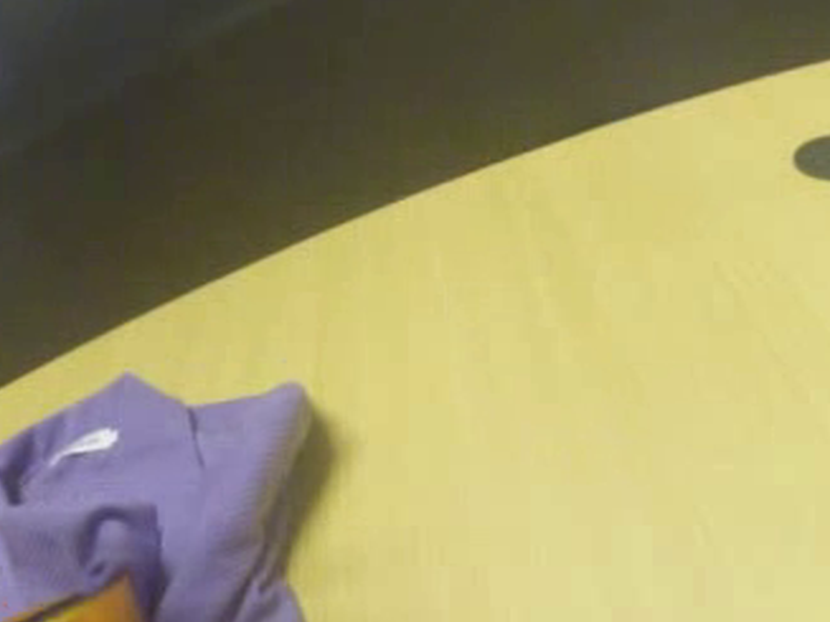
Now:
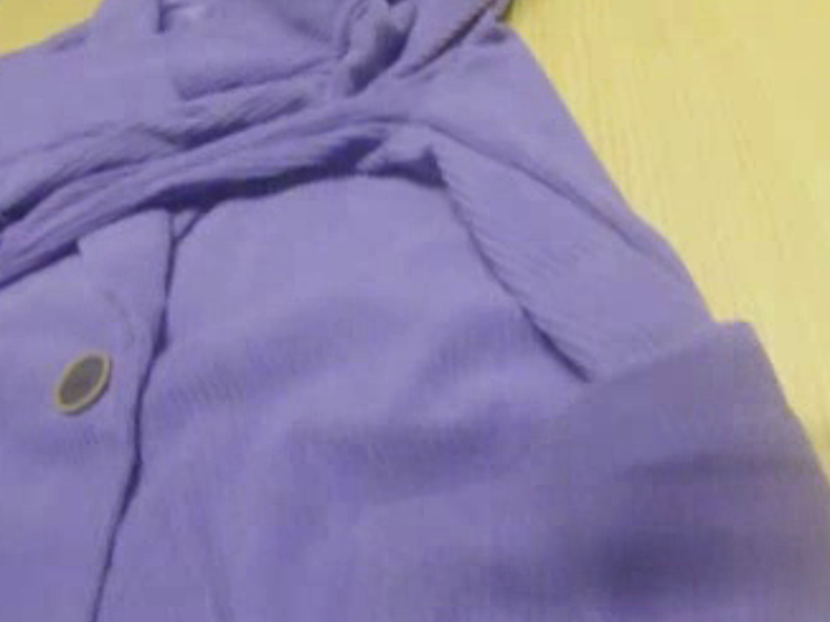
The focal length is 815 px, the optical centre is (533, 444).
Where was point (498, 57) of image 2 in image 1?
out of view
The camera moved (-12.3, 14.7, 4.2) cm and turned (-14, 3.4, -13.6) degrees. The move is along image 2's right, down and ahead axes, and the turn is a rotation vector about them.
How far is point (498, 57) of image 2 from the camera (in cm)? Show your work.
In image 1: out of view, so can't triangulate
Estimated depth ≈ 27.0 cm
